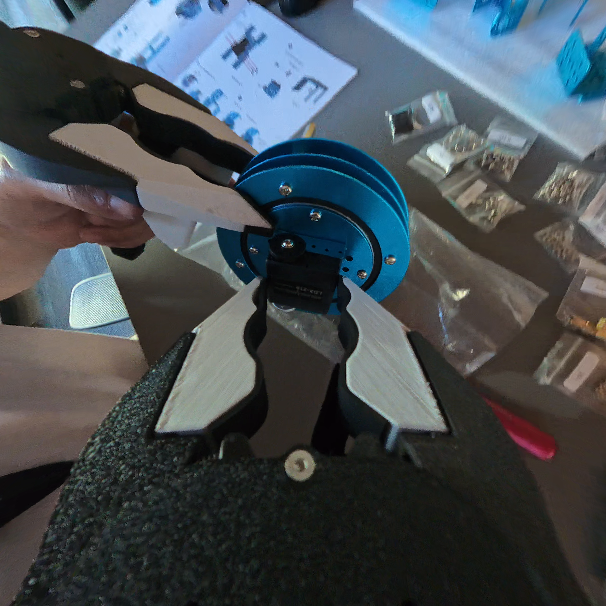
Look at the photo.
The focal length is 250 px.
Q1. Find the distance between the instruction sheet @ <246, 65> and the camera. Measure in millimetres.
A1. 330 mm.

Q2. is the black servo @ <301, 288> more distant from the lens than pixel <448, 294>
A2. No.

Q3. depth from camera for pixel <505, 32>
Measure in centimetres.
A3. 25.1 cm.

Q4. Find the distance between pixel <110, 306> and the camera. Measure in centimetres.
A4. 45.8 cm.

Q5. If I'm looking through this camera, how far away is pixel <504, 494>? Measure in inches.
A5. 2.0 in.

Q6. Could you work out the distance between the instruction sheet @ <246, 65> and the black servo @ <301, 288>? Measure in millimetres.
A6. 360 mm.

